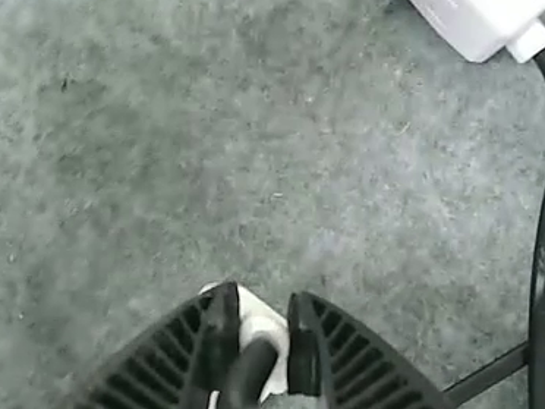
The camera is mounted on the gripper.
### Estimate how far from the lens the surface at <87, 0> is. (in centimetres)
19.4 cm.

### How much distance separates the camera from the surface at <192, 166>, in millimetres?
It's roughly 188 mm from the lens.

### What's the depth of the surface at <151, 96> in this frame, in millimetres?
It's roughly 191 mm from the lens.

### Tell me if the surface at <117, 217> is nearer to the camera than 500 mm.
Yes.

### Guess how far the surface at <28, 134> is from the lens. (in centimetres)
Maybe 19.1 cm.

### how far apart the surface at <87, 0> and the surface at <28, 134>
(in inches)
About 1.6 in.

